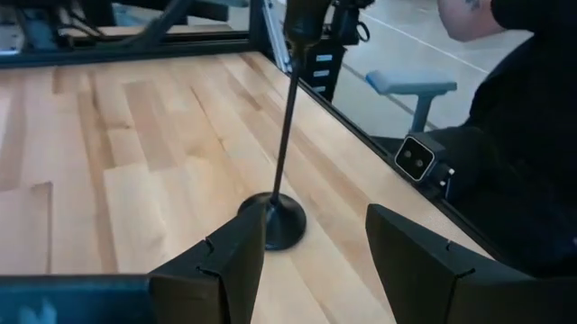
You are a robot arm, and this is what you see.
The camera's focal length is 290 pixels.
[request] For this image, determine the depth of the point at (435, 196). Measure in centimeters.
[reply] 34.3 centimeters.
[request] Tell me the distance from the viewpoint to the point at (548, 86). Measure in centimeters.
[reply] 55.3 centimeters.
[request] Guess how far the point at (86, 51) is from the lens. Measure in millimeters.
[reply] 471 millimeters.
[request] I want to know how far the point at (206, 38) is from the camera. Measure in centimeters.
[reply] 59.5 centimeters.
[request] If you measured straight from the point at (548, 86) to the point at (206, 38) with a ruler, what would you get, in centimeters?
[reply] 67.6 centimeters.
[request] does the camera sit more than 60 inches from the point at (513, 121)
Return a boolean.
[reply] False
